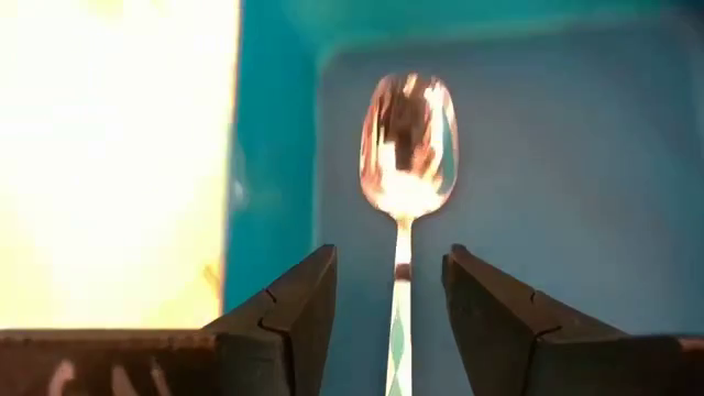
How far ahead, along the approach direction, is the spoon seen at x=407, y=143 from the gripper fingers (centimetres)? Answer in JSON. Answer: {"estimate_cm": 4.7}
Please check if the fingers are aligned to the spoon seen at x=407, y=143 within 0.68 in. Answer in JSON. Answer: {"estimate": false}
